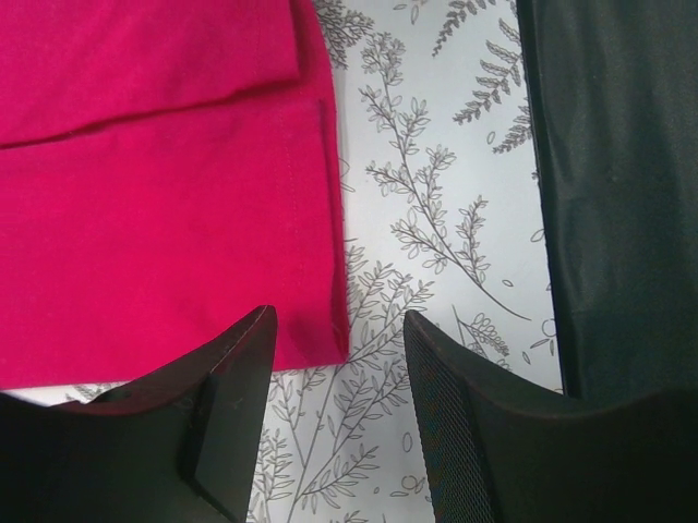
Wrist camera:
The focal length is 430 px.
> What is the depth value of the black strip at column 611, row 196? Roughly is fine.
163 mm
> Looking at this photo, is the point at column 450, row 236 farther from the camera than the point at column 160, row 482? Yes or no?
yes
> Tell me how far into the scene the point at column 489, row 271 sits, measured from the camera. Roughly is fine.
168 mm
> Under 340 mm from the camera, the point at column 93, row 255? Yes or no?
yes
